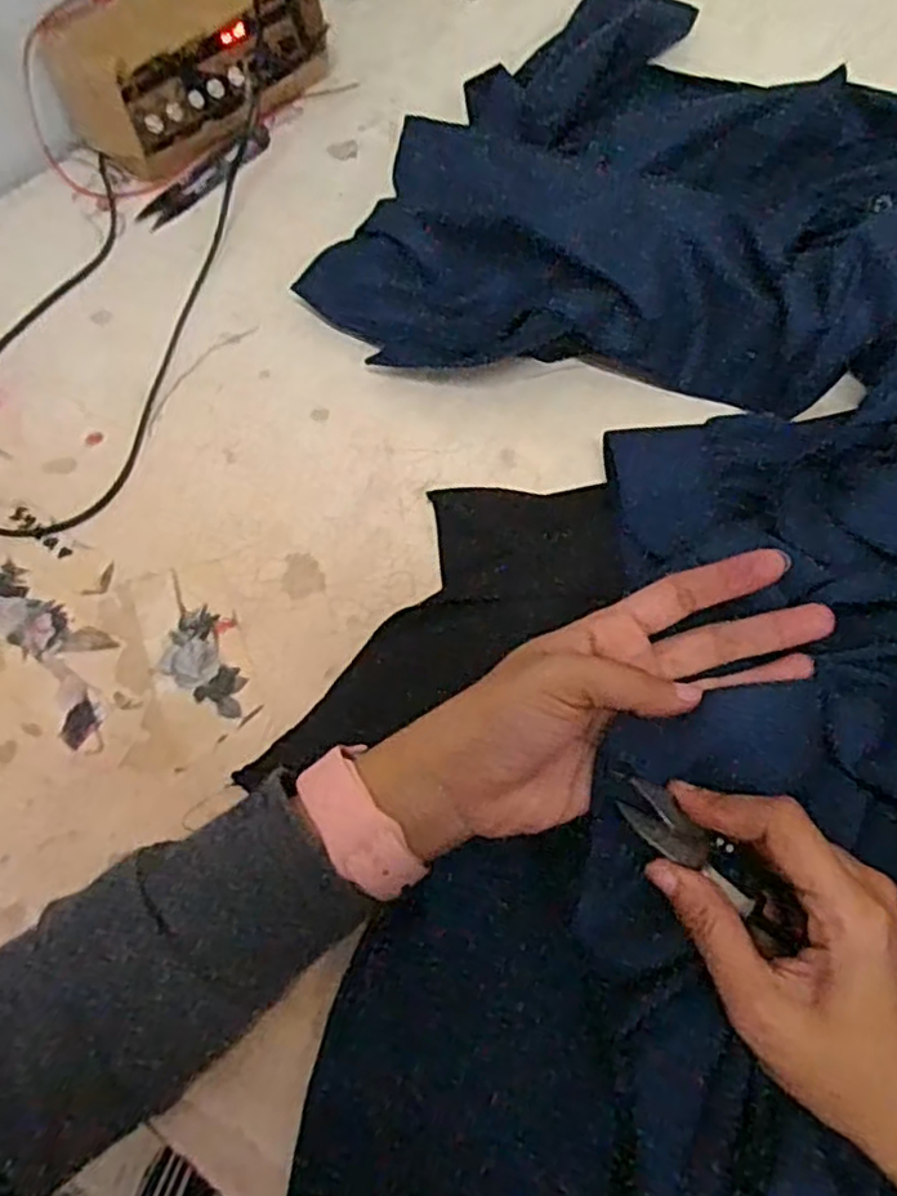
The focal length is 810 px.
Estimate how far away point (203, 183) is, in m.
0.556
